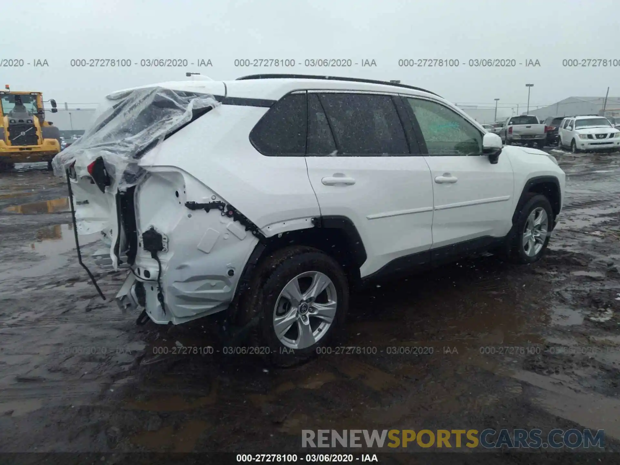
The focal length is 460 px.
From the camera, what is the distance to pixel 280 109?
3.12 meters

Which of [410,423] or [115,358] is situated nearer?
[410,423]

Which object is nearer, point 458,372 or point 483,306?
point 458,372

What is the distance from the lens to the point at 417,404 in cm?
279

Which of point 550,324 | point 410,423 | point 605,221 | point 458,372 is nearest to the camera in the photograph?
point 410,423

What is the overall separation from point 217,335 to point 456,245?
87.5 inches

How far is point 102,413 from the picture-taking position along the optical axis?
2.75 meters

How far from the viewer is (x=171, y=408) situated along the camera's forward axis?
2791 mm

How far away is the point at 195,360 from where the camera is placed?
3.35 m

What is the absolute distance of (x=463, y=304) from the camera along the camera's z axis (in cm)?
421

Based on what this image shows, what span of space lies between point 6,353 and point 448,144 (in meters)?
3.96

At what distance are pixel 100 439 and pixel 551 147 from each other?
1079 inches

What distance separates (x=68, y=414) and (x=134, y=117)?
1854 millimetres

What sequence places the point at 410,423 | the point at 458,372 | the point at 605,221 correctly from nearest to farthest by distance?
1. the point at 410,423
2. the point at 458,372
3. the point at 605,221

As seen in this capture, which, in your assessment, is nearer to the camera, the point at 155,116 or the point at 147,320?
the point at 155,116

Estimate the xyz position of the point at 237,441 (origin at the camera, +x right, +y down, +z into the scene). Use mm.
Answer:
(-391, 1136, 2496)

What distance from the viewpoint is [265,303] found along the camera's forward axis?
2.95 metres

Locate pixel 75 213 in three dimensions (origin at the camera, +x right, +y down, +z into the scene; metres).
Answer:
(-1.70, -0.14, 3.33)

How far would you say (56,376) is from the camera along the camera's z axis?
10.4 feet

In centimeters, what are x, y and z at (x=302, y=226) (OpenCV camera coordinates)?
(-5, -4, 304)

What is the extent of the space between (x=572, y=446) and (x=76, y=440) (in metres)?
2.66

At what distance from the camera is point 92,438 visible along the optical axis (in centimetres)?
254

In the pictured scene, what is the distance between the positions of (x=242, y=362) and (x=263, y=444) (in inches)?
33.9
